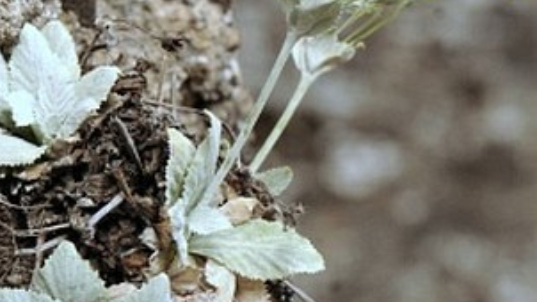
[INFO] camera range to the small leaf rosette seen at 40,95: 39.1 cm
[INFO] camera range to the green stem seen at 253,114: 38.8 cm
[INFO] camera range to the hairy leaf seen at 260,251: 38.3 cm
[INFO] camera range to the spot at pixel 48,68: 39.3 cm
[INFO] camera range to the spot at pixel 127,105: 39.7 cm
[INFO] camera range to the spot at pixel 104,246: 38.8 cm
